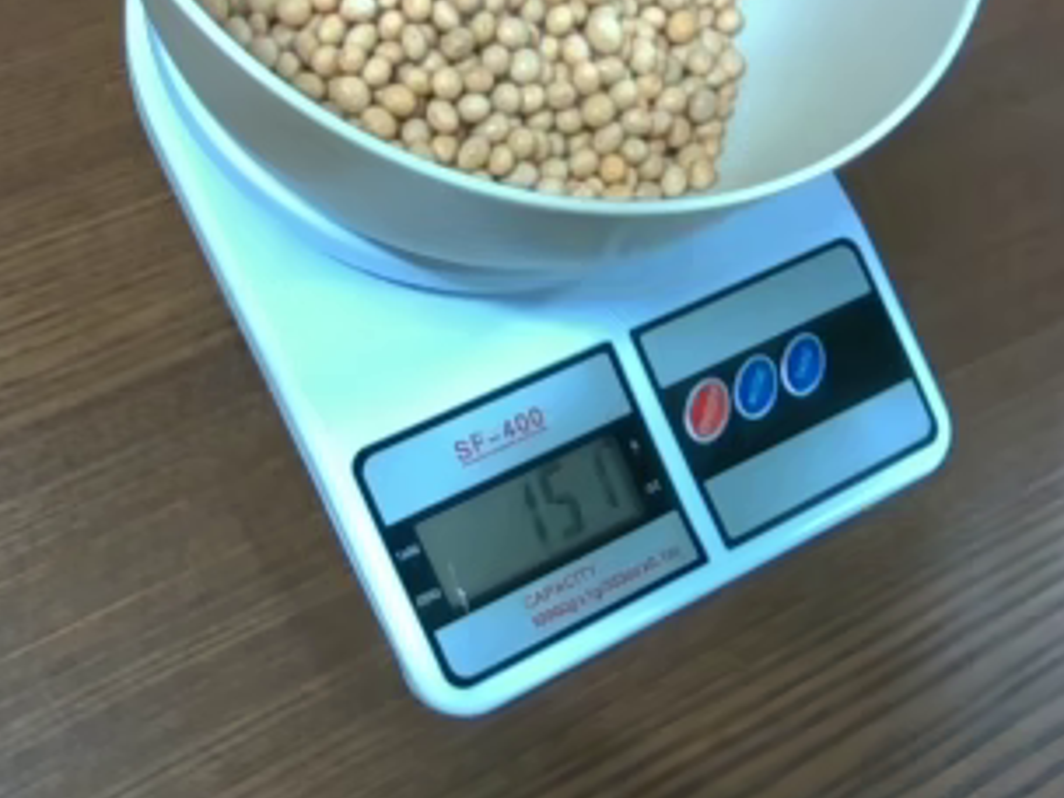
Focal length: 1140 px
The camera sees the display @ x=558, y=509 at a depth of 25 centimetres.
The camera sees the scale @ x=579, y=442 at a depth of 25 centimetres.
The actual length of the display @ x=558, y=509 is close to 5 centimetres.
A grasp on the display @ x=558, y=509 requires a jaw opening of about 2 centimetres.
